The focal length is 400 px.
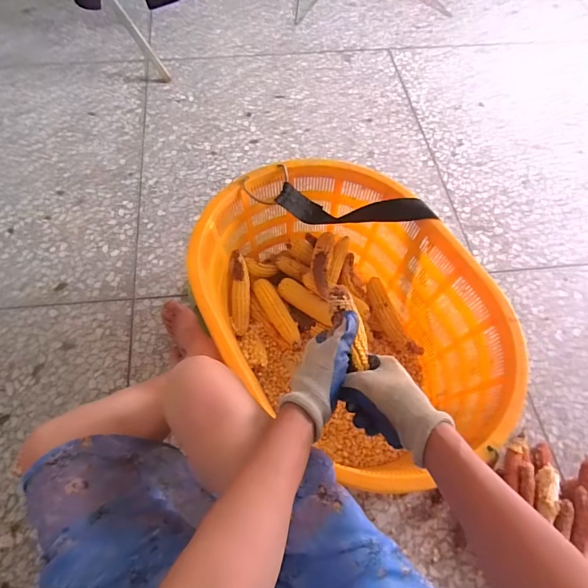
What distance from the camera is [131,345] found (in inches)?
38.07

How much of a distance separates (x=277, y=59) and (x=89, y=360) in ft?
4.434

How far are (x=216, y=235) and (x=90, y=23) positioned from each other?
1556 mm

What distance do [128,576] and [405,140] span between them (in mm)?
1419

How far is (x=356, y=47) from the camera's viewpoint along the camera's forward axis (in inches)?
67.07

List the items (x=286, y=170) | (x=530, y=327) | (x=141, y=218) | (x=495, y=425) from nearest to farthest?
(x=495, y=425)
(x=286, y=170)
(x=530, y=327)
(x=141, y=218)

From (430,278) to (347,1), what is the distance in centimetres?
168.9

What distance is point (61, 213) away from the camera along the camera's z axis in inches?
45.58

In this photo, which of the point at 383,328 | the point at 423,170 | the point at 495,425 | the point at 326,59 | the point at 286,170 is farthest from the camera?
the point at 326,59

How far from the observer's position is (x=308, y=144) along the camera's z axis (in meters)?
1.371

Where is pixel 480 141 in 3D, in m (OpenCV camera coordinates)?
(0.647, -0.527, 1.449)

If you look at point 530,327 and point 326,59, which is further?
point 326,59

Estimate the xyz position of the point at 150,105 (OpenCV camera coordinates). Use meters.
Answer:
(-0.513, -0.669, 1.438)

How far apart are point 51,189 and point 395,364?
1.201 metres

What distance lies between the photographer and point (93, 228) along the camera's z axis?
1.156 metres

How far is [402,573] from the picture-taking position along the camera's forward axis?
0.395 meters

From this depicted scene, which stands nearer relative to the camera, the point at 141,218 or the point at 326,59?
the point at 141,218

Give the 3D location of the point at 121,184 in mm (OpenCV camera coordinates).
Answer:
(-536, -339, 1240)

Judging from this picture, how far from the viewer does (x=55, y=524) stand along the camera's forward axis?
1.368 ft

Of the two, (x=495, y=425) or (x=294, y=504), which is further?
(x=495, y=425)

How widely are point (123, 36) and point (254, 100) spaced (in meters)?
0.740

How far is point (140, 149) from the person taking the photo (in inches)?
52.22

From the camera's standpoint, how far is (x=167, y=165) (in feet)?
4.224
